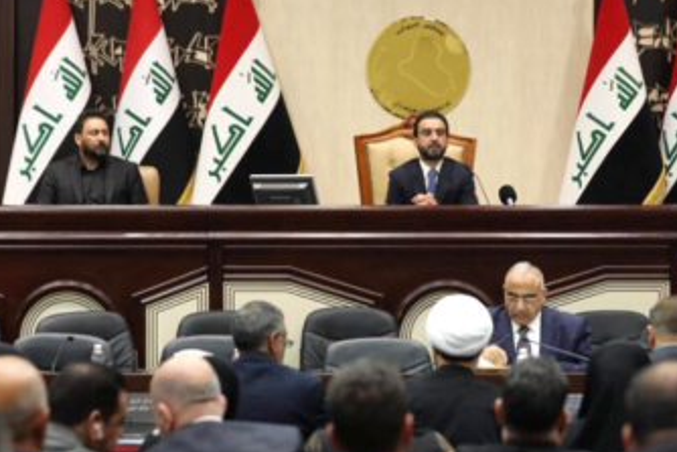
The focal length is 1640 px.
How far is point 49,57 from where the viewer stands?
394 inches

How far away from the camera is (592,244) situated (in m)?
8.31

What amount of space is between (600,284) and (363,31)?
10.2ft

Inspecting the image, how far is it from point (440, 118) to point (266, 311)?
3.59m

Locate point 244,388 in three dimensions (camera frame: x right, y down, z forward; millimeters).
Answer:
(-311, 536, 5440)

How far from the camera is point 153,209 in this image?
27.8 ft

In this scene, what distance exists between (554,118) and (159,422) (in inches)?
259

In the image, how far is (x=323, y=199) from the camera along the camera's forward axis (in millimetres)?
10825

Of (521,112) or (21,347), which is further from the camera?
(521,112)

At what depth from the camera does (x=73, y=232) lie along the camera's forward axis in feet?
28.0

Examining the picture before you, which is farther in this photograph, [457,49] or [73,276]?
[457,49]

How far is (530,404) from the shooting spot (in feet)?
12.7

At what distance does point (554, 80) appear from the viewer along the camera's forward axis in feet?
34.9

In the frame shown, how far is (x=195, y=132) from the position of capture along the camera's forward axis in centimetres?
1076

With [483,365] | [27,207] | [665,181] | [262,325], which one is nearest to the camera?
[262,325]

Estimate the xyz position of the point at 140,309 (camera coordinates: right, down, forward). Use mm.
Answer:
(-1014, 428, 8504)

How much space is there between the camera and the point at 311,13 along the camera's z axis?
1073cm

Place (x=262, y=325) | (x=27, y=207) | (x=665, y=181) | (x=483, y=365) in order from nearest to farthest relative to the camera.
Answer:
(x=262, y=325), (x=483, y=365), (x=27, y=207), (x=665, y=181)

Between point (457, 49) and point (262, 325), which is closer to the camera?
point (262, 325)

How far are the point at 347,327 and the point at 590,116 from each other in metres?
2.72

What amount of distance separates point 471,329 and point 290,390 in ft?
2.27

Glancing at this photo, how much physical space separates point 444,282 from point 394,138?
157cm

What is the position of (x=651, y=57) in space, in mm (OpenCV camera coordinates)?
(2041, -1099, 10648)
